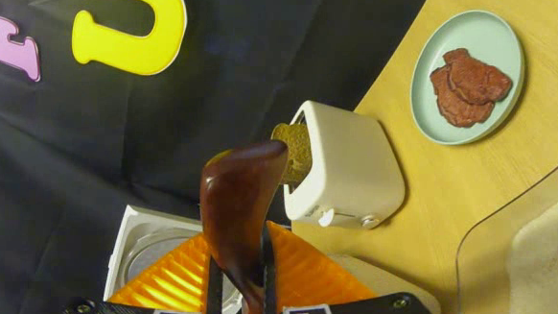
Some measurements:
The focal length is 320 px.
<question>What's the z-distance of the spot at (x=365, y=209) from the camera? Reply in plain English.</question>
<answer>Close to 18.4 in.</answer>
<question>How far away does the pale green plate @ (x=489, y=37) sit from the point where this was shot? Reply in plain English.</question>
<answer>It's 13.4 in away.</answer>
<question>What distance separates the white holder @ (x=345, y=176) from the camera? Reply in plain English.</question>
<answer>Depth: 17.4 in.</answer>
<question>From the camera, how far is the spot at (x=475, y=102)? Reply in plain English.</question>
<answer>Roughly 14.2 in.</answer>
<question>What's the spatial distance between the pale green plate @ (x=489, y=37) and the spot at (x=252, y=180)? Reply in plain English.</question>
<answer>Just about 17.5 in.</answer>
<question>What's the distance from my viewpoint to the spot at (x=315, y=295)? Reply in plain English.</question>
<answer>It's about 3.8 in away.</answer>
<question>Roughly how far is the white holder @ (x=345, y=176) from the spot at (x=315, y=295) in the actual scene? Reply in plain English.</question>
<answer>I'd say 14.0 in.</answer>
